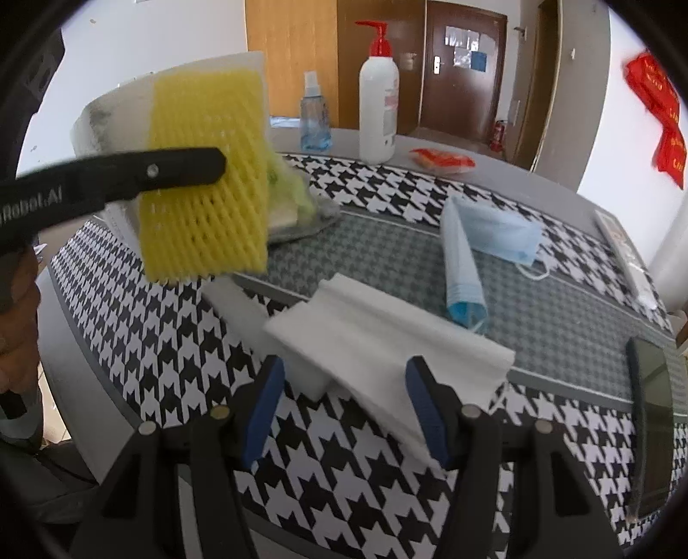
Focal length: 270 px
What's the camera depth reading for the spot at pixel (x=490, y=277) (mm)? Roughly is fine.
180 millimeters.
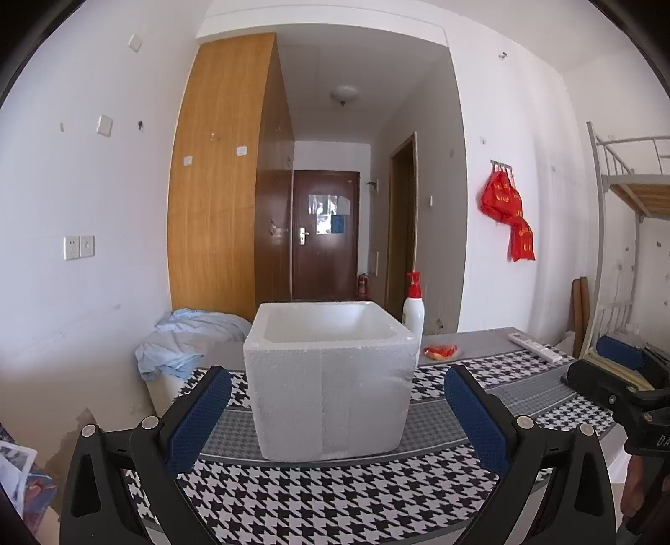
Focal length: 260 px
What's the camera depth reading for the spot at pixel (x=465, y=236) (mm)? Roughly is fine.
1431 millimeters.
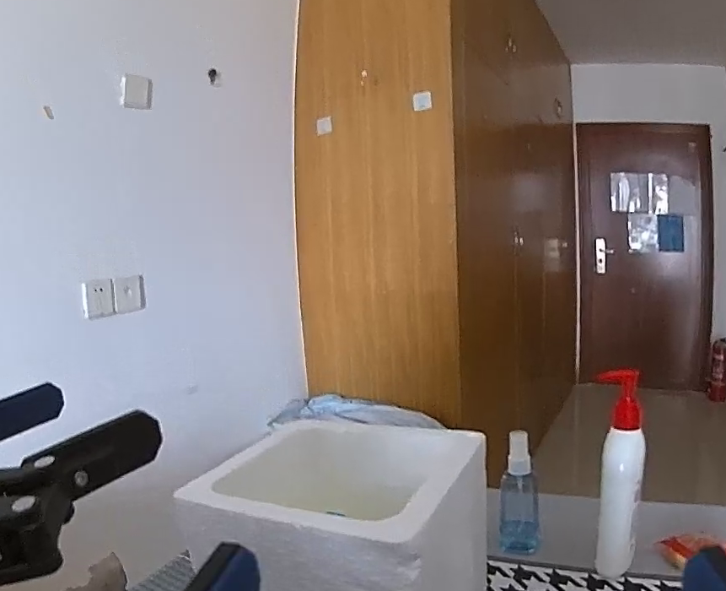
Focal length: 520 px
What's the camera depth reading for the spot at pixel (x=261, y=230) (mm)? Roughly is fine.
1657 millimeters.
